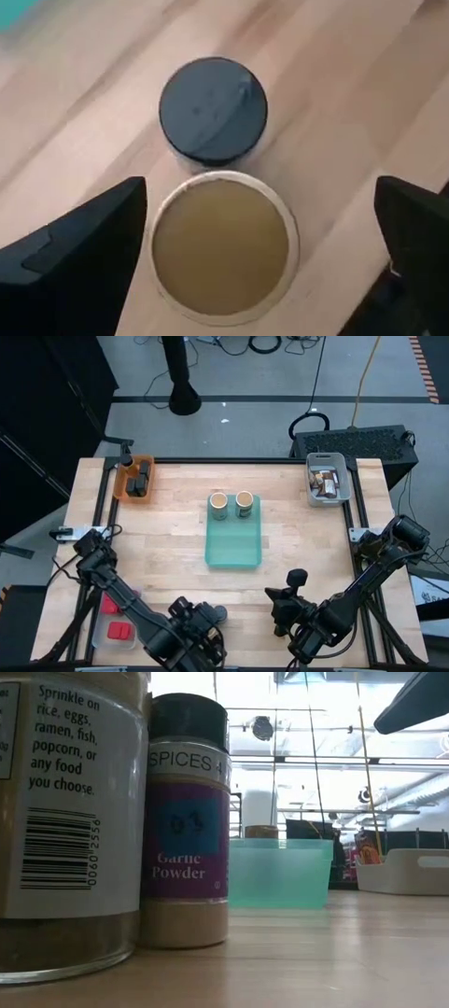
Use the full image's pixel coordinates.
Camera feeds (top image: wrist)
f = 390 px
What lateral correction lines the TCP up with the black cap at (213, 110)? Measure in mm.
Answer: Approximately 14 mm left.
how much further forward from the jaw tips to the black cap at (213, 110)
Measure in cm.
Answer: 5.3 cm more.
